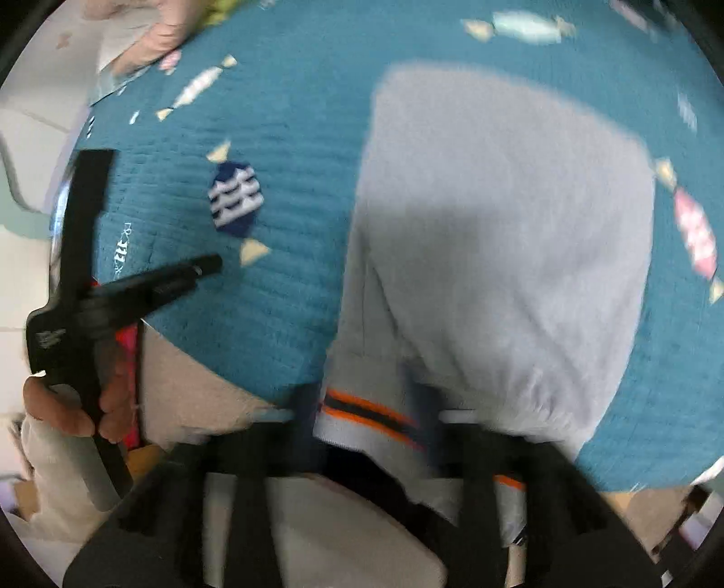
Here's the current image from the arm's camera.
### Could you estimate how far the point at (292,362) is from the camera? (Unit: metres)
0.222

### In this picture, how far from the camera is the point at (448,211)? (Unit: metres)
0.191

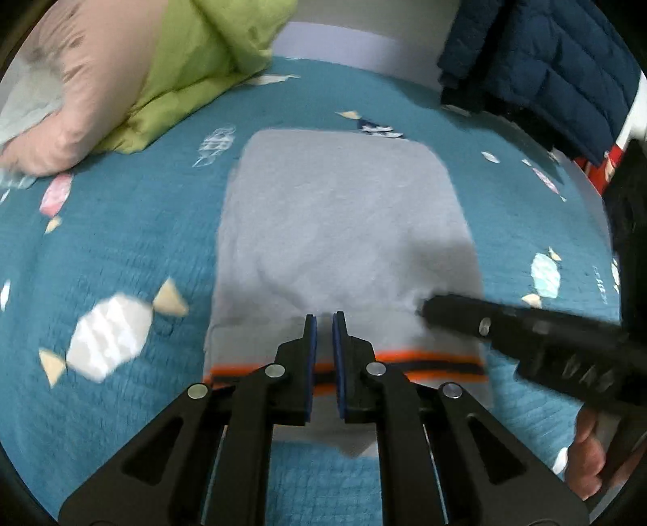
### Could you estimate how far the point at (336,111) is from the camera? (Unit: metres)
0.356

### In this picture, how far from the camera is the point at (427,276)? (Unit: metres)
0.184

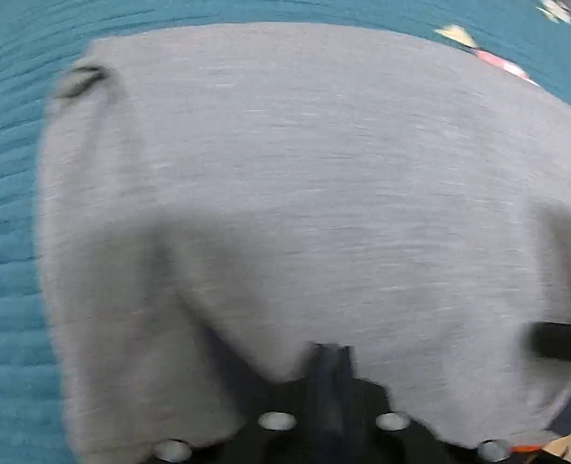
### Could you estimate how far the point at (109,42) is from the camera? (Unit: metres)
0.187

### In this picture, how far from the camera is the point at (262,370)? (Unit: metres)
0.142

